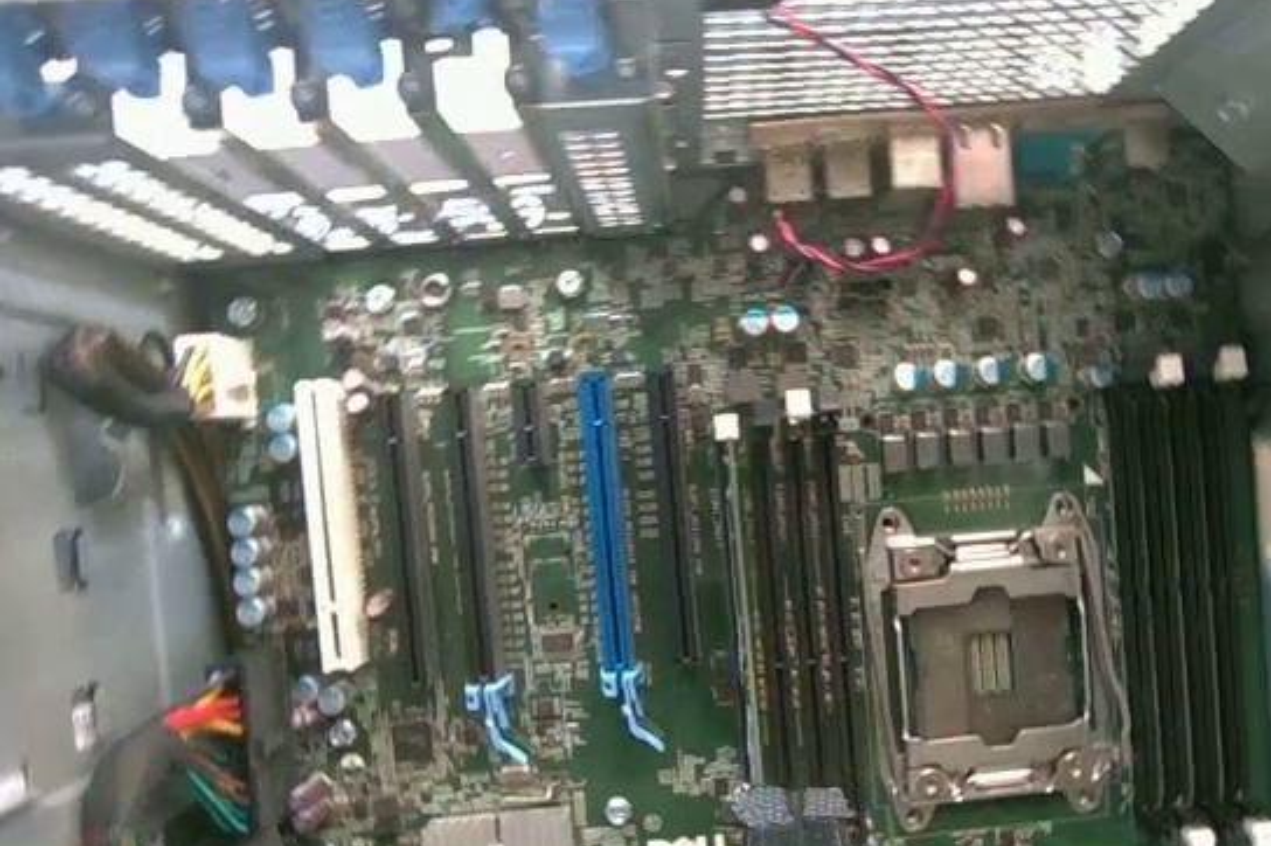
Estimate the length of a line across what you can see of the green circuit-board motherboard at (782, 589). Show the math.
Physical size ≈ 27.6 cm
Opposite edges: (262, 627), (1136, 564)
Size in the image = √((1136 - 262)² + (627 - 564)²) = 876 px
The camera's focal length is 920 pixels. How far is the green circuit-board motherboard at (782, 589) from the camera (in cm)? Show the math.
Depth = focal length × physical size / size in the image = 920 × 27.6 / 876 = 29.0 cm
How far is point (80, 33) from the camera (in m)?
0.16
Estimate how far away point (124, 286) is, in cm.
25.4
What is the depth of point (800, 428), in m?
0.28
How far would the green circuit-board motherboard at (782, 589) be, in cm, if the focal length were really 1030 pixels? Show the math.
Depth = focal length × physical size / size in the image = 1030 × 27.6 / 876 = 32.5 cm
